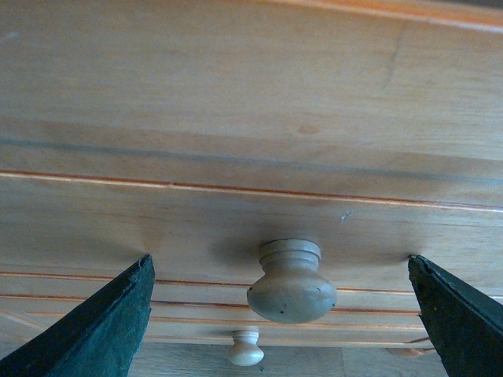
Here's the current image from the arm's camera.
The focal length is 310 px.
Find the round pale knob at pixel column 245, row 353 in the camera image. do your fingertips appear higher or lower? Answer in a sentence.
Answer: The fingertips are higher in the camera image.
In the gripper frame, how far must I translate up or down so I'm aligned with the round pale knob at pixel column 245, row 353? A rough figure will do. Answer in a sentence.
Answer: For the arm to point straight at the round pale knob at pixel column 245, row 353, its up/down shift in the gripper's own frame is 14 centimeters down.
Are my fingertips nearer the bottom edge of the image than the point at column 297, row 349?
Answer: No.
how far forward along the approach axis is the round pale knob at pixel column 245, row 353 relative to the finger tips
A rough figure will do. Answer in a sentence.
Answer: For the fingertips to be even with the round pale knob at pixel column 245, row 353, the arm must advance 6 centimeters.
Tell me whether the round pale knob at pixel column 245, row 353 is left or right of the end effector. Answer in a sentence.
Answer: Compared with the jaws, the round pale knob at pixel column 245, row 353 is off to the left.
